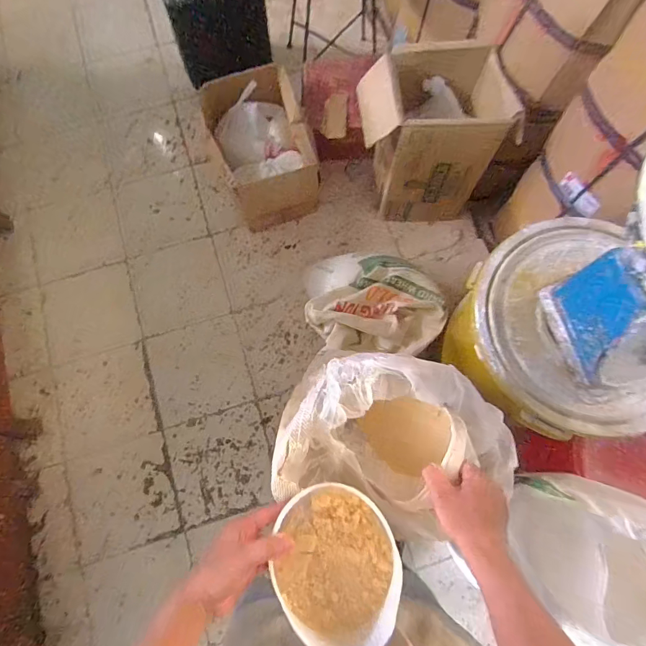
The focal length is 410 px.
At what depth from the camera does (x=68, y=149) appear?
1.597 m

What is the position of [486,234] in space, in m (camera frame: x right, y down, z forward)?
(0.567, -0.307, 1.436)

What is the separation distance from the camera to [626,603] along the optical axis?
0.790 m

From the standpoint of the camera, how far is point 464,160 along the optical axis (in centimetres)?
122.1

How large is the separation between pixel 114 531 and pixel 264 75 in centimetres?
150.7

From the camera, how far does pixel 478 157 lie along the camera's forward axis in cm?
120.1

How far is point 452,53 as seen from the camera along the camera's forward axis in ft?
3.909

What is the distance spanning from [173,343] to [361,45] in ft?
4.804

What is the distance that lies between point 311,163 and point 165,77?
2.608 ft

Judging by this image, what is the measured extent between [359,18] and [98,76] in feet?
3.604

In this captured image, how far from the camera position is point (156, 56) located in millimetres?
1681

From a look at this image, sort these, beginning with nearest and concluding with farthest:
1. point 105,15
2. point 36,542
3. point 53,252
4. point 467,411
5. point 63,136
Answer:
point 467,411 < point 36,542 < point 53,252 < point 63,136 < point 105,15

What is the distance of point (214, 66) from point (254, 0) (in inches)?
9.66

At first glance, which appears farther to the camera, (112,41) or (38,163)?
(112,41)

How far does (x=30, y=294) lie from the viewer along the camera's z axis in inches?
55.99

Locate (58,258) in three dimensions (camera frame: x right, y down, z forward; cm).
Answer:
(-94.8, -22.9, 146.3)

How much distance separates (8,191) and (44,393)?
0.761 m

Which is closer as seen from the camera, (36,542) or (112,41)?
(36,542)

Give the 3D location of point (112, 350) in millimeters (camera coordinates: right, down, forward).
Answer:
(-707, 93, 1368)

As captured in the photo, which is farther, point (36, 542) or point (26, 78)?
point (26, 78)

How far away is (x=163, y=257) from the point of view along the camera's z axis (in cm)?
146.6

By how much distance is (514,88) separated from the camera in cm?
113.3

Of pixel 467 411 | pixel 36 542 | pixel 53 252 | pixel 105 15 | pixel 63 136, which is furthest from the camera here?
pixel 105 15
